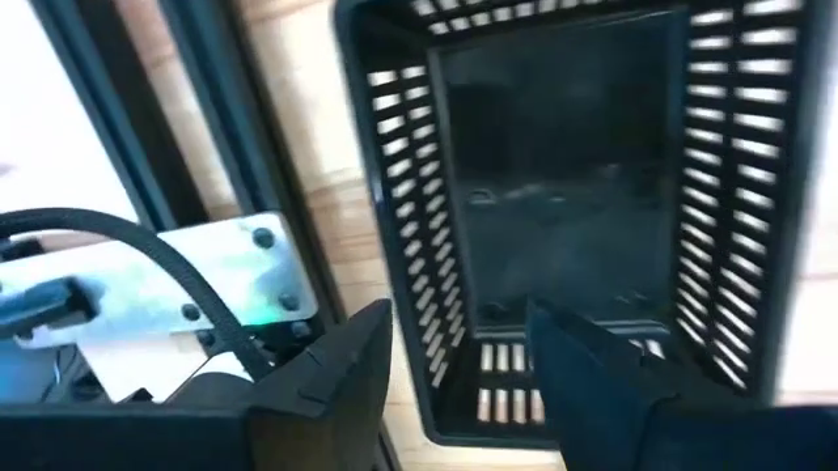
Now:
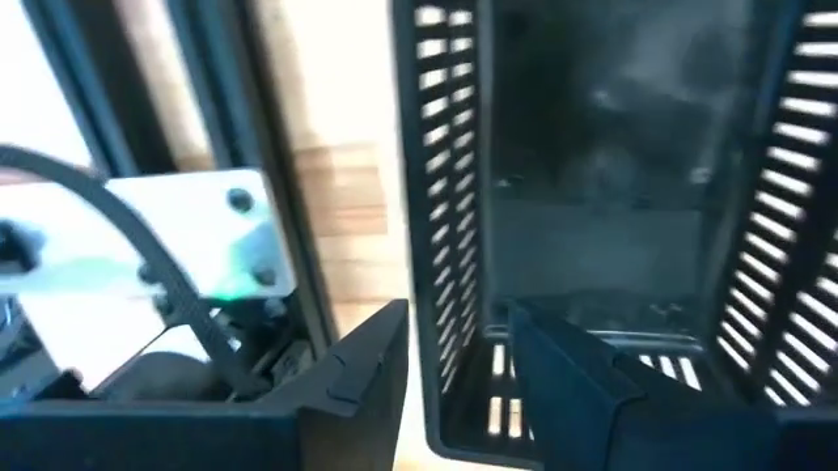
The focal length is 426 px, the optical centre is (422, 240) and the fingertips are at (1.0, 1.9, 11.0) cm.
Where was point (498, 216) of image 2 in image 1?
[472, 229]
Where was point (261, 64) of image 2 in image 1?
[273, 124]
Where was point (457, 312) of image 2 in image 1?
[441, 315]
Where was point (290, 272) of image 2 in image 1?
[311, 297]
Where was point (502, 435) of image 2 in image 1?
[492, 422]
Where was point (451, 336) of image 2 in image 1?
[436, 337]
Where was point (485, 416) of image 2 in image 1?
[474, 406]
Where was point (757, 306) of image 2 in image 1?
[700, 287]
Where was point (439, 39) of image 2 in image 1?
[393, 94]
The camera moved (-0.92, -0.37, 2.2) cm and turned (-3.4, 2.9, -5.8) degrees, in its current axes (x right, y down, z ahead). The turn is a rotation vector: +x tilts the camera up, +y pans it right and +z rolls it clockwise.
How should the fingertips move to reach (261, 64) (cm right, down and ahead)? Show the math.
In image 1: (273, 124)
Lens distortion: small, but there's too little parallax to triangulate reliably
Estimated depth ≈ 13.8 cm
Right of the camera = (x − centre x) × depth ÷ focal length = (261 − 422) × 13.8 ÷ 426 = -5.2 cm
Down from the camera = (y − centre y) × depth ÷ focal length = (64 − 240) × 13.8 ÷ 426 = -5.7 cm
Offset = (right, down, depth) − fingertips = (-5.2, -5.7, 13.8) − (1.0, 1.9, 11.0) = (-6.2, -7.6, 2.8) cm
Between the fingers? no
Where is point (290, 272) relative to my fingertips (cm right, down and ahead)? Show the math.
In image 1: (311, 297)
Lens distortion: small
Without the rotation = (311, 297) rotated by (3.4, -2.9, 5.8) degrees = (284, 259)
Shift in y = 259 − 272 = -13 px
Pixels from centre = 259 − 240 = 19 px
Depth = (focal length × move down − pixels from centre × move ahead) ÷ shift = (426 × (-0.37) − 19 × 2.2) ÷ (-13) = (-157.62 − 41.8) ÷ (-13) = -199.42 ÷ (-13) = 15.3 cm
Right of the camera = (x − centre x) × depth ÷ focal length = (290 − 422) × 15.3 ÷ 426 = -4.7 cm
Down from the camera = (y − centre y) × depth ÷ focal length = (272 − 240) × 15.3 ÷ 426 = 1.1 cm
Offset = (right, down, depth) − fingertips = (-4.7, 1.1, 15.3) − (1.0, 1.9, 11.0) = (-5.7, -0.8, 4.3) cm
Between the fingers? no
